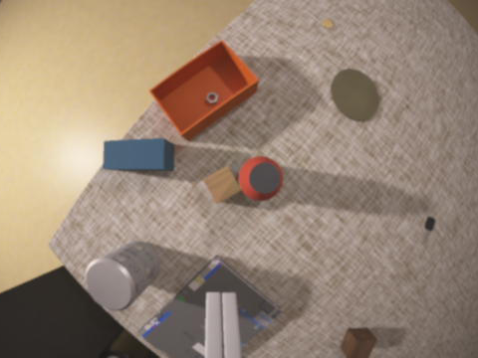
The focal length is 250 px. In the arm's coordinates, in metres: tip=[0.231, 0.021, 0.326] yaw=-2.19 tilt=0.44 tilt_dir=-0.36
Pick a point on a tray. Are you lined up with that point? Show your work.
Tray: at (200, 83)
Spot straight below the gripper: (232, 225)
Gap right in the picture ≈ -0.054 m
Gap up in the picture ≈ 0.219 m
Picture right, in the arm's axes = (cos(yaw), sin(yaw)) = (cos(-2.19), sin(-2.19)) = (-0.580, -0.814)
Picture up, in the arm's axes = (-sin(yaw), cos(yaw)) = (0.814, -0.580)
Move = gap right × picture right + gap up × picture up = -0.054 × (-0.580, -0.814) + 0.219 × (0.814, -0.580) = (0.210, -0.083) m
Target = tip + move = (0.231, 0.021) + (0.210, -0.083) = (0.441, -0.062) m
Length of the move = √(0.210² + (-0.083)²) = 0.226 m
Lined up (within 0.02 m)? 0.226 ≥ 0.02, so no
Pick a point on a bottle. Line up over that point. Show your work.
Bottle: at (260, 178)
Spot straight below the gripper: (232, 225)
Gap right in the picture ≈ 0.027 m
Gap up in the picture ≈ 0.069 m
Picture right, in the arm's axes = (cos(yaw), sin(yaw)) = (cos(-2.19), sin(-2.19)) = (-0.580, -0.814)
Picture up, in the arm's axes = (-sin(yaw), cos(yaw)) = (0.814, -0.580)
Move = gap right × picture right + gap up × picture up = 0.027 × (-0.580, -0.814) + 0.069 × (0.814, -0.580) = (0.041, -0.062) m
Target = tip + move = (0.231, 0.021) + (0.041, -0.062) = (0.272, -0.041) m
Length of the move = √(0.041² + (-0.062)²) = 0.074 m
Lined up to begin with (within 0.02 m)? 0.074 ≥ 0.02, so no
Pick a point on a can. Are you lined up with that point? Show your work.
Can: at (122, 274)
Spot straight below the gripper: (232, 225)
Gap right in the picture ≈ -0.124 m
Gap up in the picture ≈ -0.050 m
Picture right, in the arm's axes = (cos(yaw), sin(yaw)) = (cos(-2.19), sin(-2.19)) = (-0.580, -0.814)
Picture up, in the arm's axes = (-sin(yaw), cos(yaw)) = (0.814, -0.580)
Move = gap right × picture right + gap up × picture up = -0.124 × (-0.580, -0.814) + (-0.050) × (0.814, -0.580) = (0.031, 0.130) m
Target = tip + move = (0.231, 0.021) + (0.031, 0.130) = (0.262, 0.151) m
Length of the move = √(0.031² + 0.130²) = 0.134 m
Lined up (within 0.02 m)? 0.134 ≥ 0.02, so no
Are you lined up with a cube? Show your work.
Cube: at (222, 184)
Spot straight below the gripper: (232, 225)
Gap right in the picture ≈ -0.014 m
Gap up in the picture ≈ 0.061 m
Picture right, in the arm's axes = (cos(yaw), sin(yaw)) = (cos(-2.19), sin(-2.19)) = (-0.580, -0.814)
Picture up, in the arm's axes = (-sin(yaw), cos(yaw)) = (0.814, -0.580)
Move = gap right × picture right + gap up × picture up = -0.014 × (-0.580, -0.814) + 0.061 × (0.814, -0.580) = (0.058, -0.024) m
Target = tip + move = (0.231, 0.021) + (0.058, -0.024) = (0.289, -0.003) m
Length of the move = √(0.058² + (-0.024)²) = 0.063 m
Lined up (within 0.02 m)? 0.063 ≥ 0.02, so no
